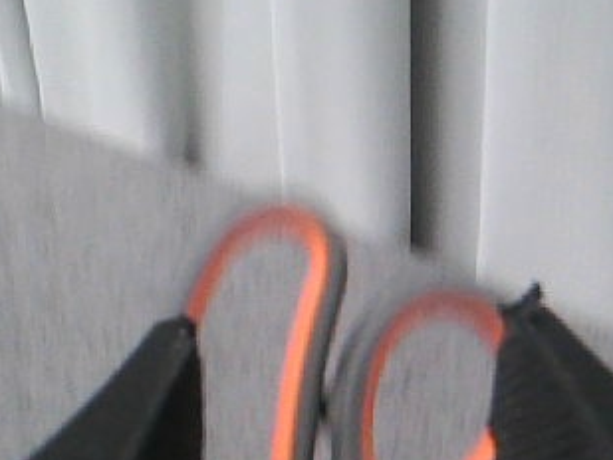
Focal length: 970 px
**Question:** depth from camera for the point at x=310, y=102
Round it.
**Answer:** ~48 cm

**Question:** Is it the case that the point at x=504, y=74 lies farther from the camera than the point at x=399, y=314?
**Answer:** yes

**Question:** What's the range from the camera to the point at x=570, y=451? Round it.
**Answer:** ~8 cm

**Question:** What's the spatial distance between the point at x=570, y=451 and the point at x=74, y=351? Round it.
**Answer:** ~36 cm

